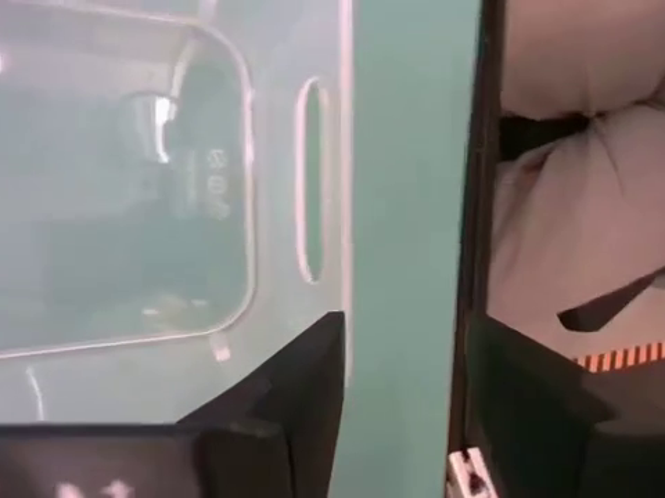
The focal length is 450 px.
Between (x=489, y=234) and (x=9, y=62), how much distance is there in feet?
0.661

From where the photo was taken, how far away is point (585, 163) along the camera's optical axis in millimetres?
535

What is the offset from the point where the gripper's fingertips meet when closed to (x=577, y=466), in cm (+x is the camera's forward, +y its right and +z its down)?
(-5.0, 1.5, 1.0)

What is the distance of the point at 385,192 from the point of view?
198 mm

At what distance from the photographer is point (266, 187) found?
18.1 cm

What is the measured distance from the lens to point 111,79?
15.9cm

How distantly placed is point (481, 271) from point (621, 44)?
0.467 m

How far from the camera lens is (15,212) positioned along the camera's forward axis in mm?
156

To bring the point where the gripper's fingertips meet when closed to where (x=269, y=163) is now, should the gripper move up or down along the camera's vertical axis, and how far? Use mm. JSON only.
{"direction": "up", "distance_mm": 54}

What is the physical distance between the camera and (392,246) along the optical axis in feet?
0.666

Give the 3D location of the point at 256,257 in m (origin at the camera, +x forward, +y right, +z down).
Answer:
(0.184, -0.030, 0.004)

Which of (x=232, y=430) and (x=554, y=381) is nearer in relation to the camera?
(x=232, y=430)

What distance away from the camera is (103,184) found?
0.535 ft

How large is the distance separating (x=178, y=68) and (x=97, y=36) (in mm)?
26

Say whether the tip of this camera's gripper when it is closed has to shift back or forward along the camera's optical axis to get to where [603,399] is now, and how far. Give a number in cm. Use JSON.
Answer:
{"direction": "back", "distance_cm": 4.7}

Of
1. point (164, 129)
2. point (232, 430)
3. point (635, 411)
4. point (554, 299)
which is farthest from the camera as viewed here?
point (554, 299)

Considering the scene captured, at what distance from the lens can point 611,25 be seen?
1.625 feet

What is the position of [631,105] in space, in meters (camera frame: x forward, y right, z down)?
(0.570, 0.400, -0.193)

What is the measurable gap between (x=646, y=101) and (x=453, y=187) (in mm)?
534

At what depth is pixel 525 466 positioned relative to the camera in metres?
0.072

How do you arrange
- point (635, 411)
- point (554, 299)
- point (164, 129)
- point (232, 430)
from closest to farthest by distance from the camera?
1. point (232, 430)
2. point (635, 411)
3. point (164, 129)
4. point (554, 299)

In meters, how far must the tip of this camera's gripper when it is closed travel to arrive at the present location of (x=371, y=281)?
0.094

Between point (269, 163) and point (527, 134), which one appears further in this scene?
point (527, 134)

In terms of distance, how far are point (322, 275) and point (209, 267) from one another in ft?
0.151

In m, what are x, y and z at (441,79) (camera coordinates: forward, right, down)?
(0.199, 0.049, -0.076)

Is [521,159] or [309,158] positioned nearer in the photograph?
[309,158]

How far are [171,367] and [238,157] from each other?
86mm
